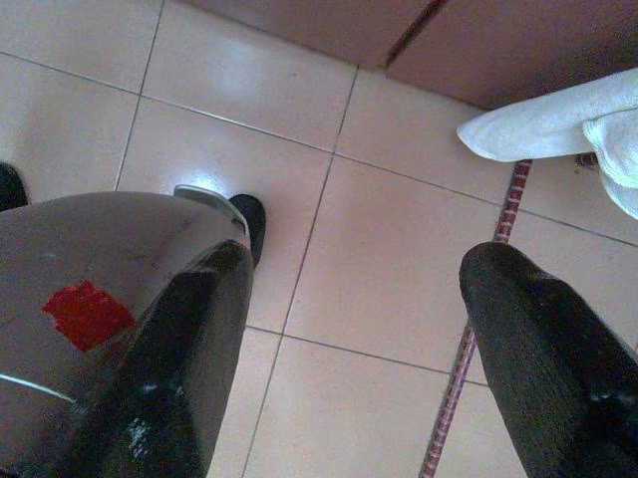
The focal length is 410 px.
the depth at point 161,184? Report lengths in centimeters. About 61.1 centimeters.
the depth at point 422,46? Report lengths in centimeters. About 47.5 centimeters.
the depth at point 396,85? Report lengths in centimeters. About 62.7 centimeters.
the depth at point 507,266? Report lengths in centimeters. About 8.2 centimeters.
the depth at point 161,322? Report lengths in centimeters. About 6.6 centimeters.
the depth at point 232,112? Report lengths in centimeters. About 60.4 centimeters.
